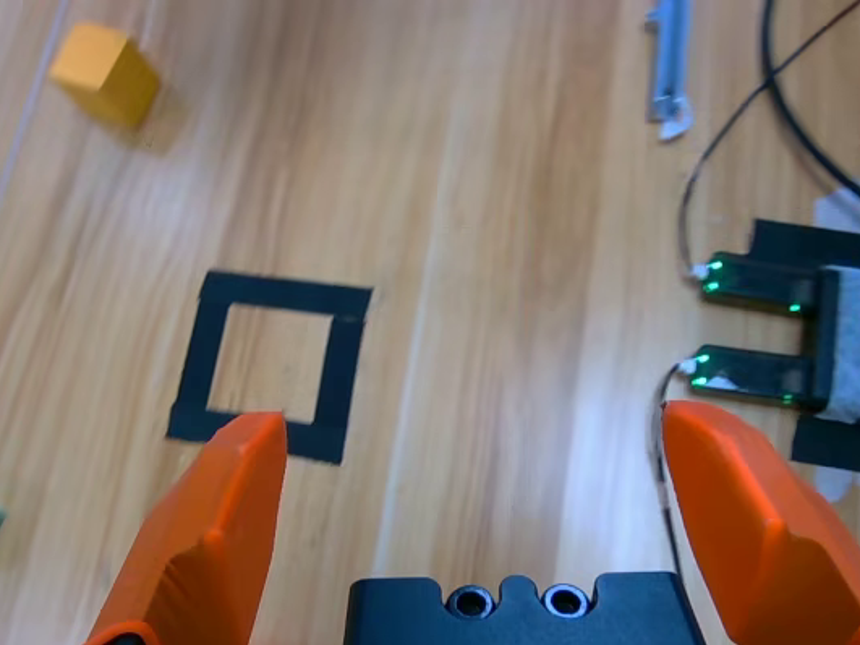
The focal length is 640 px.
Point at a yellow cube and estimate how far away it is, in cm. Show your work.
Location: (101, 68)
Endpoints: (87, 113), (126, 36)
Span in the image = sqrt((126 - 87)**2 + (113 - 36)**2) = 86 px
Actual span ~ 5.4 cm
Depth = focal length * actual span / span in the image = 640 * 5.4 / 86 = 40.2 cm
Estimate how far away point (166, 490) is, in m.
0.350
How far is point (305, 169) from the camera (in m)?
0.386
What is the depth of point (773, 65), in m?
0.366
